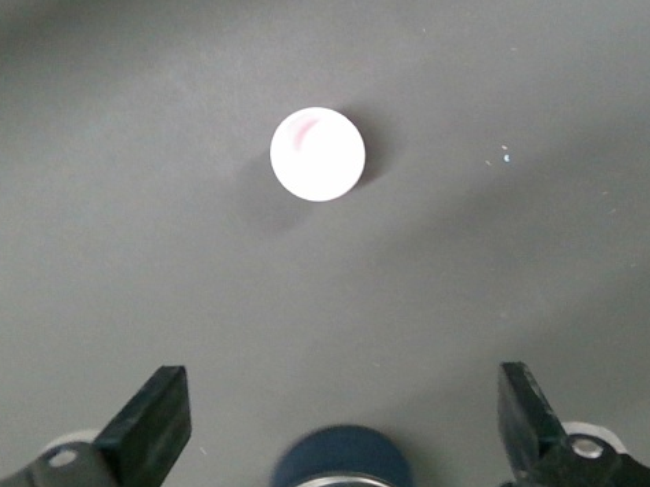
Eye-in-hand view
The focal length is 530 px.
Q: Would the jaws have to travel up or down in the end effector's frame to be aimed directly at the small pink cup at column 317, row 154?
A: Up.
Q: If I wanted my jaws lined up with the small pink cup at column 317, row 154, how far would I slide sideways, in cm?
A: 5.0cm left.
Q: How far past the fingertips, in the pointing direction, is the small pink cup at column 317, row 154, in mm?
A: 361mm.
